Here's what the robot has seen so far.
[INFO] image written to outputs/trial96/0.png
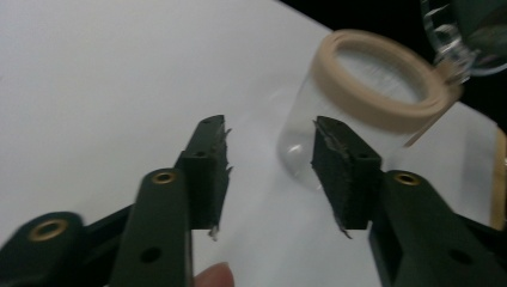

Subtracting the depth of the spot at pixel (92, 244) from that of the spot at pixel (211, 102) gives 174 millimeters.
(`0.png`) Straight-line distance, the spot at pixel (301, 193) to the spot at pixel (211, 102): 114 millimeters.
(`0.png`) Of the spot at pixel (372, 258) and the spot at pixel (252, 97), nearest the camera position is the spot at pixel (372, 258).
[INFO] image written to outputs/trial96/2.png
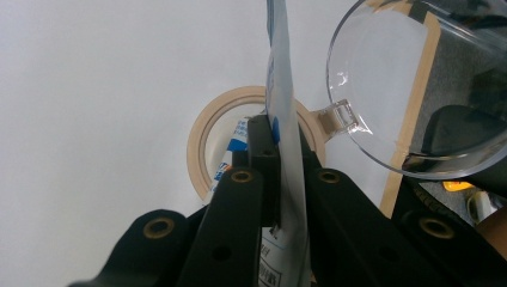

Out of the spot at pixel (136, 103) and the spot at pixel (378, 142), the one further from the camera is the spot at pixel (136, 103).
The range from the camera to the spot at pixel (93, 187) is 215 millimeters.
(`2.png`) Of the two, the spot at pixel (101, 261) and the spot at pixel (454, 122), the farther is the spot at pixel (454, 122).
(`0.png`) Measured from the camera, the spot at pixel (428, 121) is 144 millimeters away.
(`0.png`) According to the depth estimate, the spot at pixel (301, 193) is 199 millimeters from the camera.
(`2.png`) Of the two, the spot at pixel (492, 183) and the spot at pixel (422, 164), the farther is the spot at pixel (492, 183).
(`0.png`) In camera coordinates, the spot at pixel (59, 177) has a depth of 166 millimeters.
